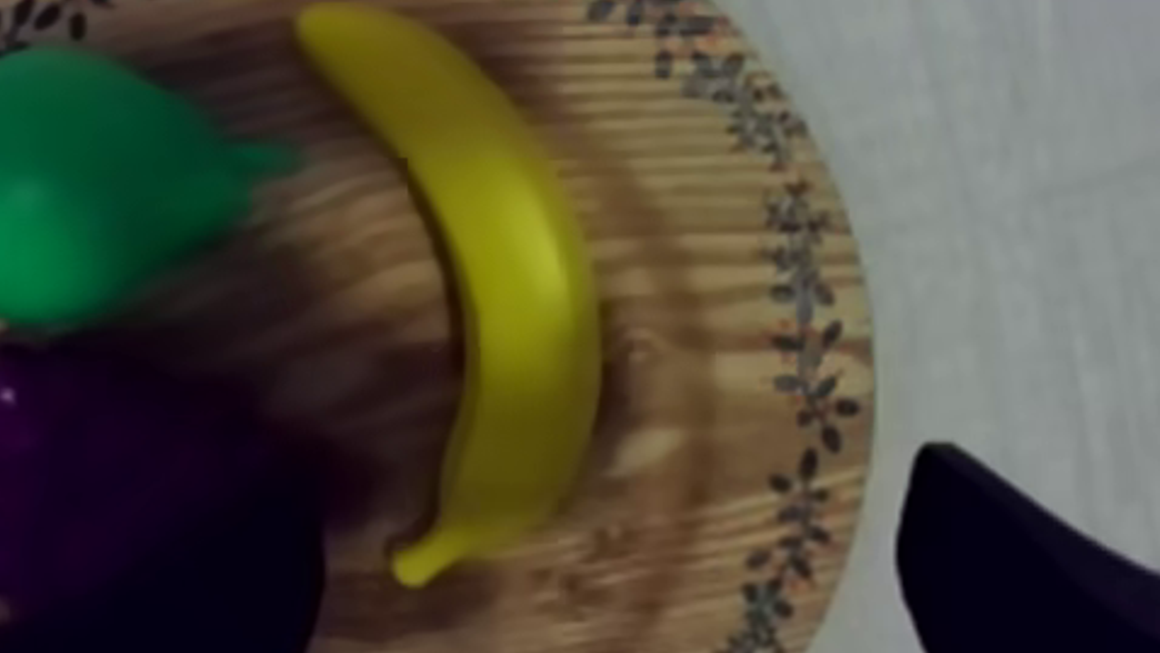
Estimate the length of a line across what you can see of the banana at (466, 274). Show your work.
Real size ≈ 13.9 cm
Edge pixels: (422, 25), (513, 539)
Size in pixels = √((513 - 422)² + (539 - 25)²) = 522 px
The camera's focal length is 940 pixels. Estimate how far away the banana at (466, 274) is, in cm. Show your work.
Distance = focal length × real size / size in pixels = 940 × 13.9 / 522 = 25.0 cm
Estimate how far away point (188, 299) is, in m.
0.246
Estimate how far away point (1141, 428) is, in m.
0.325
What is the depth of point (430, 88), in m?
0.228
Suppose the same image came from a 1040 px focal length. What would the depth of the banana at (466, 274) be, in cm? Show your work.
Distance = focal length × real size / size in pixels = 1040 × 13.9 / 522 = 27.7 cm
